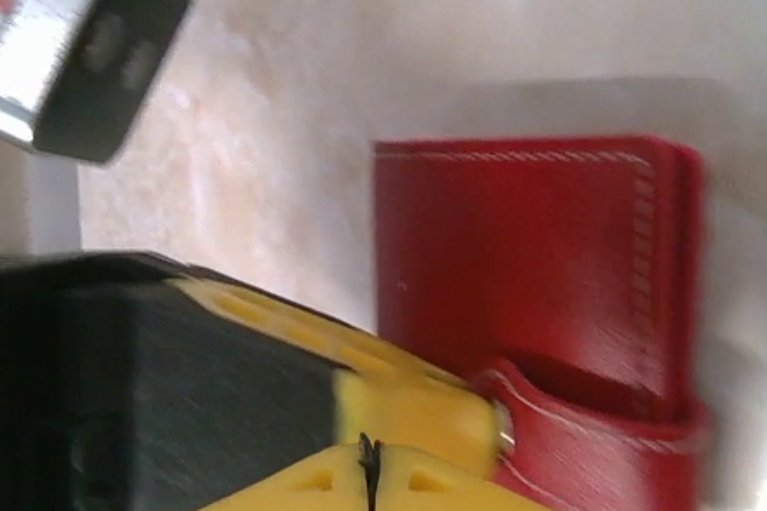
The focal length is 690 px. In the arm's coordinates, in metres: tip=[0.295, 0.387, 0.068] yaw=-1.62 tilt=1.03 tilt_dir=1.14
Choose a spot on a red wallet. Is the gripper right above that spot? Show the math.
Red wallet: at (538, 259)
Where the gripper would land: (557, 422)
Error right in the image ≈ -0.009 m
Error up in the image ≈ 0.026 m
Image right, in the arm's axes = (cos(yaw), sin(yaw)) = (cos(-1.62), sin(-1.62)) = (-0.049, -0.999)
Image up, in the arm's axes = (-sin(yaw), cos(yaw)) = (0.999, -0.049)
Move = error right × image right + error up × image up = -0.009 × (-0.049, -0.999) + 0.026 × (0.999, -0.049) = (0.026, 0.008) m
Goal = tip + move = (0.295, 0.387) + (0.026, 0.008) = (0.321, 0.395) m
Length of the move = √(0.026² + 0.008²) = 0.027 m
Lined up (within 0.02 m)? 0.027 ≥ 0.02, so no
